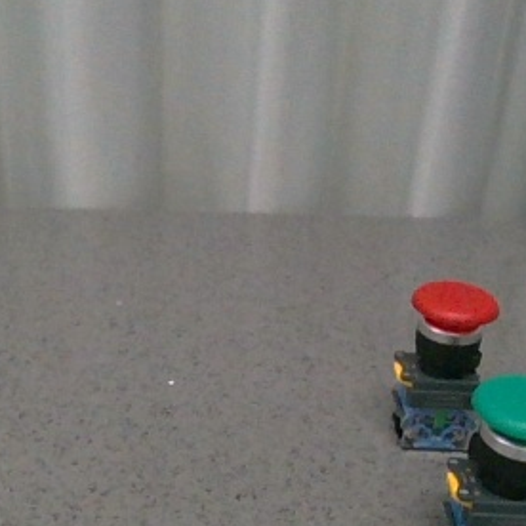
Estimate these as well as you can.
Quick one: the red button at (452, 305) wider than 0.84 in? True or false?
true

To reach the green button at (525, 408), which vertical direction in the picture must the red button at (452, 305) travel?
down

